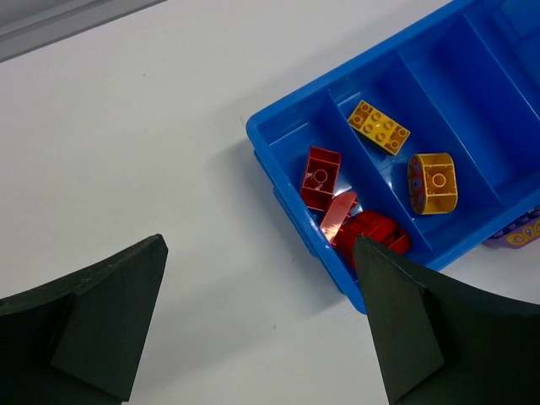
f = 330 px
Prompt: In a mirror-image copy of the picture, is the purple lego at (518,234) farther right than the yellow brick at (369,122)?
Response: no

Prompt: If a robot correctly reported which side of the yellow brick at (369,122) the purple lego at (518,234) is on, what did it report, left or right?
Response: right

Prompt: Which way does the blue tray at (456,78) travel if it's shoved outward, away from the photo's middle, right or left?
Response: right

